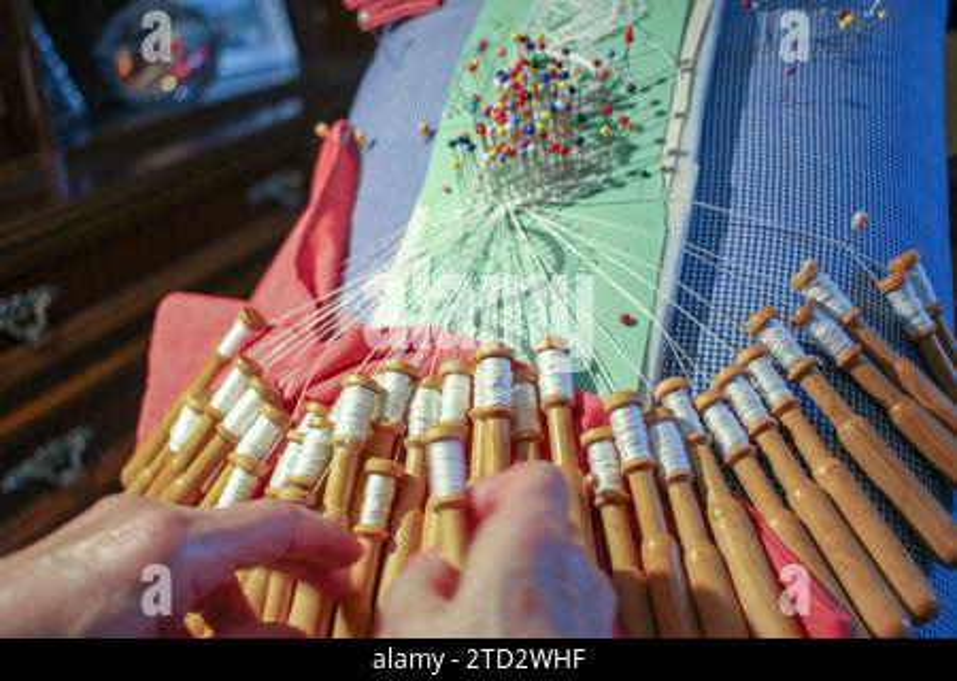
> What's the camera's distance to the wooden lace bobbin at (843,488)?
48.0 centimetres.
